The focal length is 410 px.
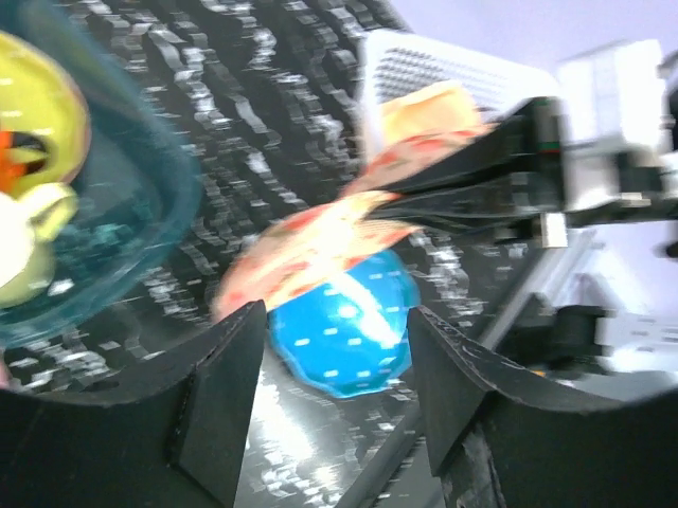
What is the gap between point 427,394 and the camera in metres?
0.113

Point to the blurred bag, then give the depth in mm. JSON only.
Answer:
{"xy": [318, 238], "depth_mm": 249}

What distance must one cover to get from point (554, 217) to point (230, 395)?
18.4 centimetres

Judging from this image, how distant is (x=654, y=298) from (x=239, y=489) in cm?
79.7

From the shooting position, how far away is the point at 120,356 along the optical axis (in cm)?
40.6

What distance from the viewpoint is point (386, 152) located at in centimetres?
34.4

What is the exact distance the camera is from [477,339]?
1.969 ft

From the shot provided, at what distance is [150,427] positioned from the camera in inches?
2.40

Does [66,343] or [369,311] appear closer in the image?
[66,343]

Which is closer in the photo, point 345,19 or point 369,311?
point 369,311

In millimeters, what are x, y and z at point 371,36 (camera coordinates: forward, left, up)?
(508, -38, 275)

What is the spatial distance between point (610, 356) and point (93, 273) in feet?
1.869

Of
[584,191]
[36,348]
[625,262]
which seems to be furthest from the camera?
[625,262]

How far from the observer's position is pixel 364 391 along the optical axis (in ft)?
1.574

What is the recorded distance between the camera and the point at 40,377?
376 millimetres

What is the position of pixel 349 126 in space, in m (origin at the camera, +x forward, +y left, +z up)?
(0.591, -0.012, 0.188)

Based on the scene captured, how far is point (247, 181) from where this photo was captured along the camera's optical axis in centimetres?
50.7

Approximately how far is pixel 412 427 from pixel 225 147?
16.60 inches
